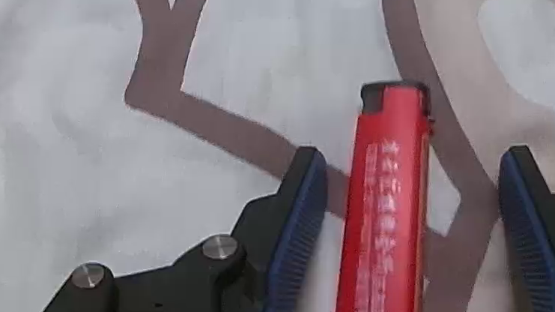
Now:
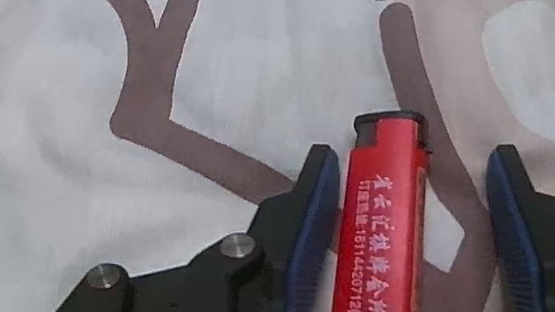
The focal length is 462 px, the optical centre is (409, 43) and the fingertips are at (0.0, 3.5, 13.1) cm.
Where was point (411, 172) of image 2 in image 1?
[416, 137]
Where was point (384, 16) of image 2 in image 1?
out of view
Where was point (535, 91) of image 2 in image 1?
[529, 66]
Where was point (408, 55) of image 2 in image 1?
[410, 33]
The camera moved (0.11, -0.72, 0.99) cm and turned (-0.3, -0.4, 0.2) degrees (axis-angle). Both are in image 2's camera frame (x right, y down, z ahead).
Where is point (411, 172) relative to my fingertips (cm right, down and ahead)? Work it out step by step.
In image 1: (416, 137)
Lens distortion: small
Corrected for the turn = (416, 137) rotated by (0.3, 0.4, -0.2) degrees = (420, 134)
Parallax in y = 134 − 172 = -38 px
Pixels from centre = 134 − 43 = 91 px
Depth = (focal length × move down − pixels from centre × move ahead) / parallax = (462 × (-0.72) − 91 × 0.99) / (-38) = (-332.64 − 90.09) / (-38) = -422.73 / (-38) = 11.1 cm
Right of the camera = (x − centre x) × depth / focal length = (411 − 409) × 11.1 / 462 = 0.0 cm
Down from the camera = (y − centre y) × depth / focal length = (172 − 43) × 11.1 / 462 = 3.1 cm
Offset = (right, down, depth) − fingertips = (0.0, 3.1, 11.1) − (0.0, 3.5, 13.1) = (0.0, -0.4, -2.0) cm
Would the fingertips close on that exact spot? yes
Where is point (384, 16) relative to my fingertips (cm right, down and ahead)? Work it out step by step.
In image 1: out of view, so can't triangulate
Depth ≈ 14.9 cm
Right of the camera = (x − centre x) × depth / focal length = (384 − 409) × 14.9 / 462 = -0.8 cm
Down from the camera = (y − centre y) × depth / focal length = (16 − 43) × 14.9 / 462 = -0.9 cm
Offset = (right, down, depth) − fingertips = (-0.8, -0.9, 14.9) − (0.0, 3.5, 13.1) = (-0.8, -4.4, 1.8) cm
Would the fingertips close on that exact spot? no
